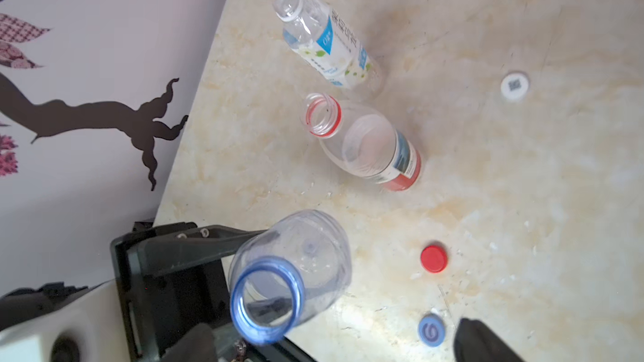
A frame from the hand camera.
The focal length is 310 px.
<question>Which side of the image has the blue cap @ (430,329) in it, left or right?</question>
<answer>right</answer>
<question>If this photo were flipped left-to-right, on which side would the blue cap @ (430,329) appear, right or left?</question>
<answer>left</answer>
